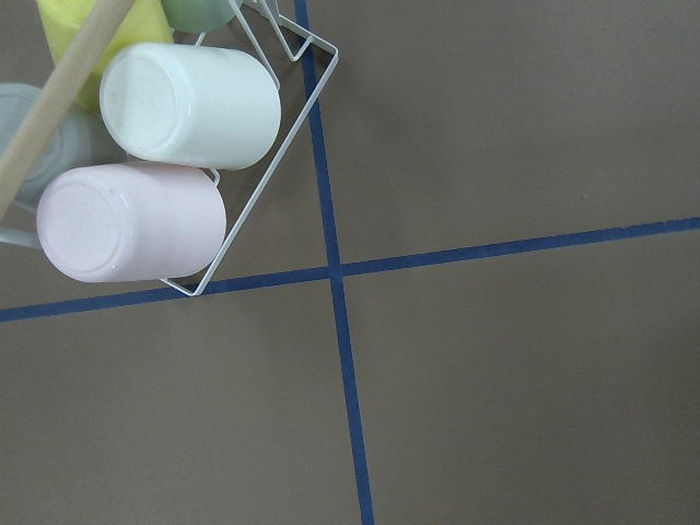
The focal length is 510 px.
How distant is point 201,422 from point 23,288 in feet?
0.602

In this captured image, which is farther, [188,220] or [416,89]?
[416,89]

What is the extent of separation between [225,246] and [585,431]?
12.71 inches

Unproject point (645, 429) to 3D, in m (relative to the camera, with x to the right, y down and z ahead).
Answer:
(0.235, 0.131, 0.404)

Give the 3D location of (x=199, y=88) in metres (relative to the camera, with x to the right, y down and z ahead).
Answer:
(-0.076, -0.090, 0.258)

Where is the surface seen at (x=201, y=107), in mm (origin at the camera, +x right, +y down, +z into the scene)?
(-76, -81, 260)

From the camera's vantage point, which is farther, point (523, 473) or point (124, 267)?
point (523, 473)

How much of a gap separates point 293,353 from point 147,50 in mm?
244

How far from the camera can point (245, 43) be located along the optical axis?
1.378 ft

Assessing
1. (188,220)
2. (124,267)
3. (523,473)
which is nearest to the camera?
(124,267)

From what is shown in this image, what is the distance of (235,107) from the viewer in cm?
28.1

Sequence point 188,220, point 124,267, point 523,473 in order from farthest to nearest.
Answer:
1. point 523,473
2. point 188,220
3. point 124,267

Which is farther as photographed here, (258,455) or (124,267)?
(258,455)

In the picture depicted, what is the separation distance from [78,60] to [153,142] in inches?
1.95

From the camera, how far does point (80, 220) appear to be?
0.250 meters

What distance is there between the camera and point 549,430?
405mm

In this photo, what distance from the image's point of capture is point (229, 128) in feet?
0.924

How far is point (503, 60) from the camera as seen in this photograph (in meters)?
0.417

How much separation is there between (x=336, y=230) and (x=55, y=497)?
0.314 metres

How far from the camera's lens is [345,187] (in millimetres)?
415

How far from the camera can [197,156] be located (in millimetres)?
280

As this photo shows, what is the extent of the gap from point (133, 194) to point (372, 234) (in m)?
0.203

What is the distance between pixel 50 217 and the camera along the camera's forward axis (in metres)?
0.253
